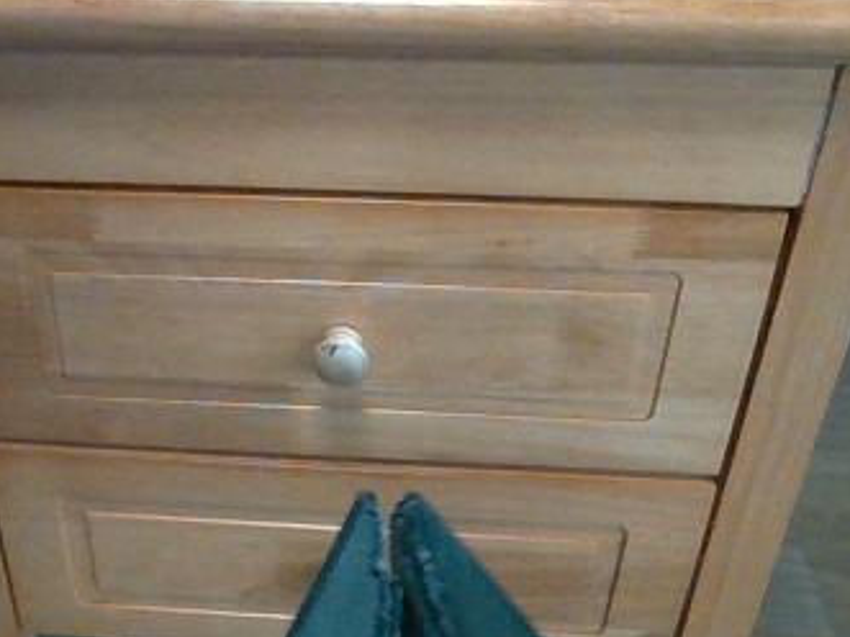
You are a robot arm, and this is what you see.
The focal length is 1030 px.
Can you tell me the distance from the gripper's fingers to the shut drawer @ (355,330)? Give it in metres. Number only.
0.371
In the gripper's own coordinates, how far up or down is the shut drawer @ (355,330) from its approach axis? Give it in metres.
down by 0.183
